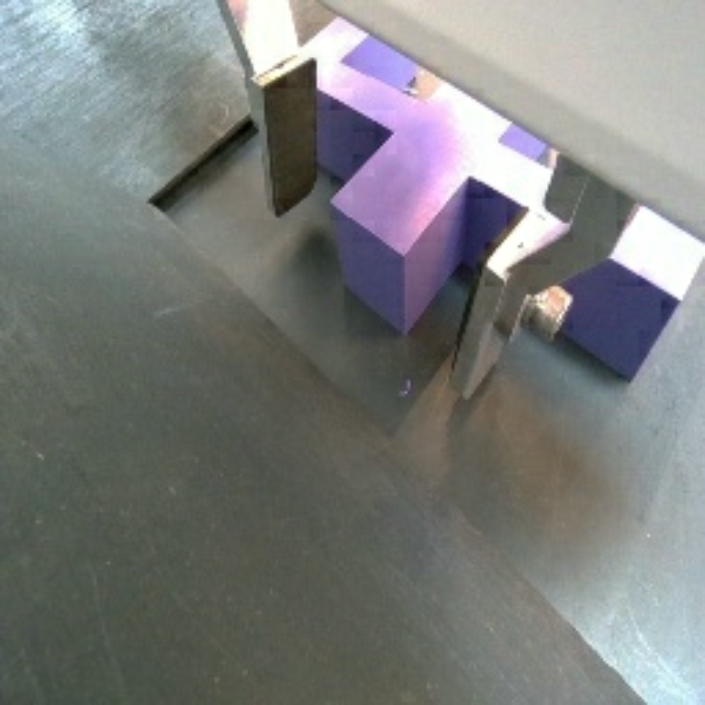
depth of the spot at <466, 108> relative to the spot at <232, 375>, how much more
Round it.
5 centimetres

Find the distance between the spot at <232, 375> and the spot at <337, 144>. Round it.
10 centimetres

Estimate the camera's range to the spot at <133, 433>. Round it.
7 centimetres

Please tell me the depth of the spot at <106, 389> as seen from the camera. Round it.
8 centimetres

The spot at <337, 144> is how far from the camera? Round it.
18 centimetres

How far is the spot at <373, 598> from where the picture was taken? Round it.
7 centimetres

